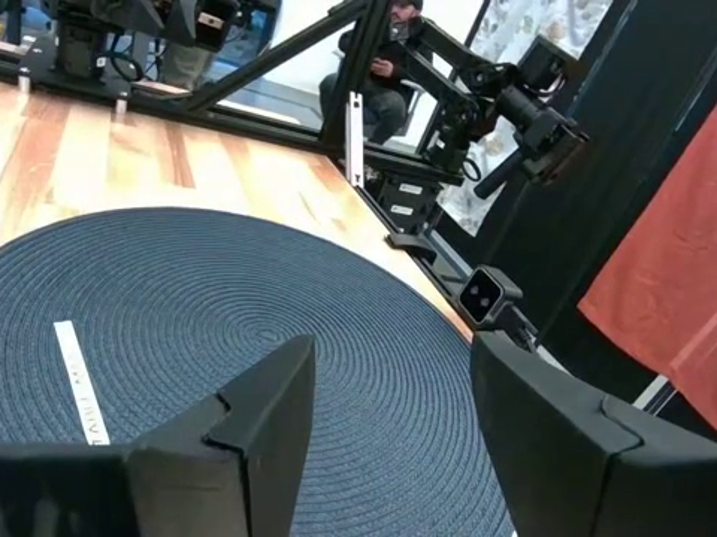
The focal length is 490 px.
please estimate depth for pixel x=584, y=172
210.1 centimetres
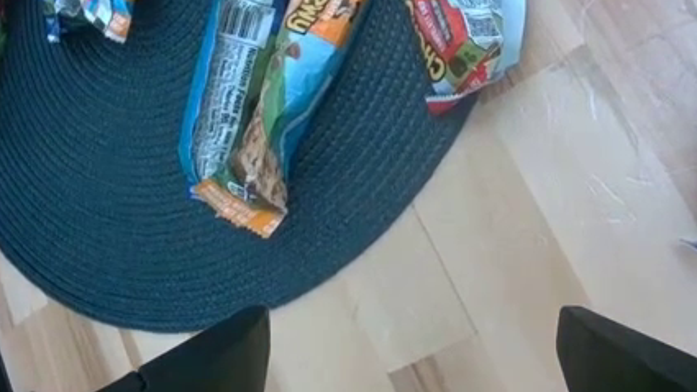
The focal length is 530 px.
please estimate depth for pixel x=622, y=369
8.0 centimetres
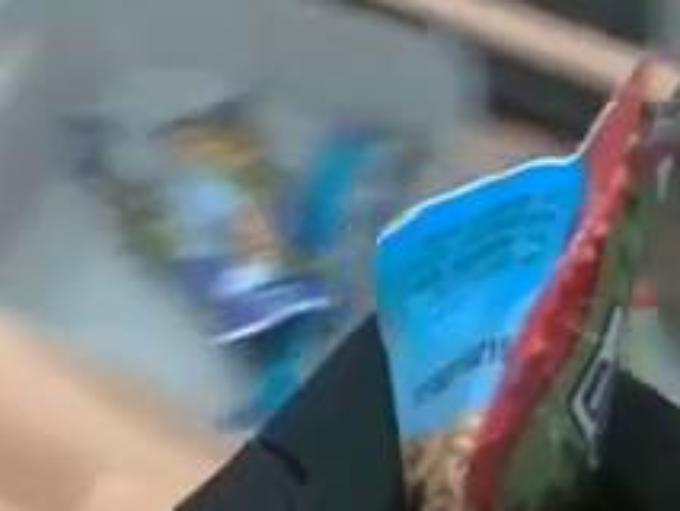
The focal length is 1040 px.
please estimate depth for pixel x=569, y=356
7.8 centimetres
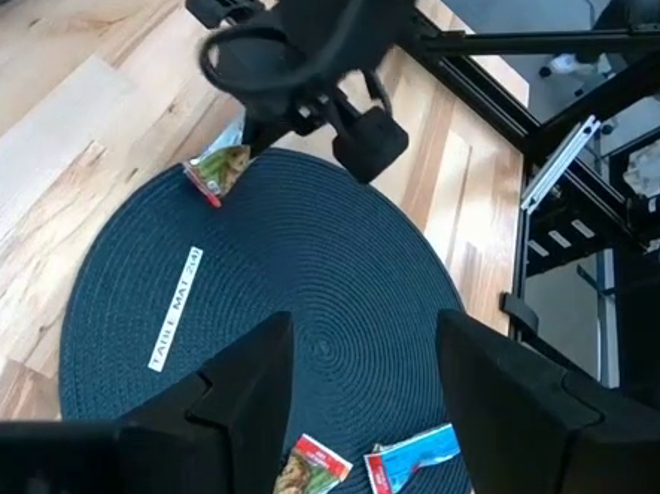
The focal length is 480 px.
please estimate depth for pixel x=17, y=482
3.5 centimetres
